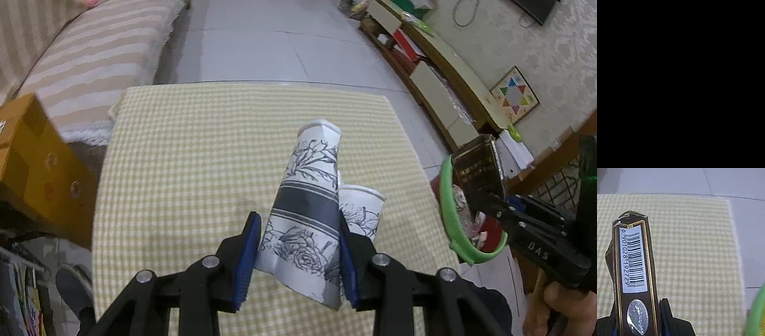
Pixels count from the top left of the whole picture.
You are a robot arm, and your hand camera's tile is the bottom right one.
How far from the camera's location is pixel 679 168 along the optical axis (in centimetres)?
129.1

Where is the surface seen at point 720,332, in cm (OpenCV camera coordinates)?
(5.9, 11.2, 26.0)

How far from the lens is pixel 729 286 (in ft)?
0.996

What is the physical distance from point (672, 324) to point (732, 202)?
1.120 meters

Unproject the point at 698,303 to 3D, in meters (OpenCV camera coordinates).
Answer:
(0.027, 0.075, 0.283)

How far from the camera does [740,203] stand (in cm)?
111.1

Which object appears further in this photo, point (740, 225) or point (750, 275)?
point (740, 225)

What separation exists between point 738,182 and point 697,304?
1163 mm

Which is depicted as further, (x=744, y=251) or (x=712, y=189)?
(x=712, y=189)

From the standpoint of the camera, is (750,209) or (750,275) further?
(750,209)

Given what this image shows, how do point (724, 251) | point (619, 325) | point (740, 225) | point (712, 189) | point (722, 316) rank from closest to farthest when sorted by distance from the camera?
point (619, 325) < point (722, 316) < point (724, 251) < point (740, 225) < point (712, 189)

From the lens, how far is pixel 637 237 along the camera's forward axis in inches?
3.91

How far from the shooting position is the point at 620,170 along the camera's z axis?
1.247 metres

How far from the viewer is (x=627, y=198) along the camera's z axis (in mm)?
407

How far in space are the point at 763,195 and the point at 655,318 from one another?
1305 mm

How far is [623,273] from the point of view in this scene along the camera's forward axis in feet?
0.308

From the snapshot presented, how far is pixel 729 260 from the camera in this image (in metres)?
0.331

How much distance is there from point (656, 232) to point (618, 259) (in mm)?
262

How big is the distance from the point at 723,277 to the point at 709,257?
0.042 meters

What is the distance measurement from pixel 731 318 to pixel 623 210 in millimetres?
286

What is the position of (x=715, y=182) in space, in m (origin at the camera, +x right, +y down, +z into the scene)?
(0.240, -0.446, 1.215)

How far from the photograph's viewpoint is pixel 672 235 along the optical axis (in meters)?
0.354

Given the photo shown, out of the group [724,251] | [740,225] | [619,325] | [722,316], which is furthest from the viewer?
[740,225]
